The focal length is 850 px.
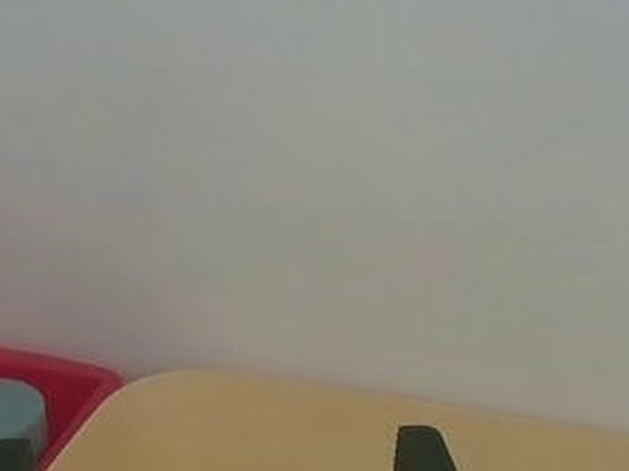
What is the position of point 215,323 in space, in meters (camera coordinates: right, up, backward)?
(-0.051, -0.045, -0.429)

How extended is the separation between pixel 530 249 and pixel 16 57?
254 mm

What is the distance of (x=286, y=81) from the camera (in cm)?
38.2

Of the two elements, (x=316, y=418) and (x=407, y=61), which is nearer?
(x=407, y=61)

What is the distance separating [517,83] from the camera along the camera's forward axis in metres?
0.364

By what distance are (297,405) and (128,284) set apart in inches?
4.18

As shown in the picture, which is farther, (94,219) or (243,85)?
(94,219)

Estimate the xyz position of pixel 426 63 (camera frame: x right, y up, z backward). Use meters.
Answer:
(0.045, 0.070, -0.368)

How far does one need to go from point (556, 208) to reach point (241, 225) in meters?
0.139

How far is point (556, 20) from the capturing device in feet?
1.167

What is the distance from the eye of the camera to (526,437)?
395 millimetres

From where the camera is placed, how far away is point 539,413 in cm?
40.7

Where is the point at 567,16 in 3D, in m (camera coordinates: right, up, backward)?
(0.096, 0.084, -0.355)

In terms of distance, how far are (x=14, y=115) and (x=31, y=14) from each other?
0.051m

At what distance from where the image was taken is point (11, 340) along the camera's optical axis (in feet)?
1.513

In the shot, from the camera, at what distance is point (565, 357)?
0.395 meters

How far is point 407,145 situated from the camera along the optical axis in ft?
1.244

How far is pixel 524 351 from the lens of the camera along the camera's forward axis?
39.7 centimetres

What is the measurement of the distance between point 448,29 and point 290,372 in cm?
17.8

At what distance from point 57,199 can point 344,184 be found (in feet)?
0.488

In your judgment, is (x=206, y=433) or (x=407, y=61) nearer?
(x=407, y=61)
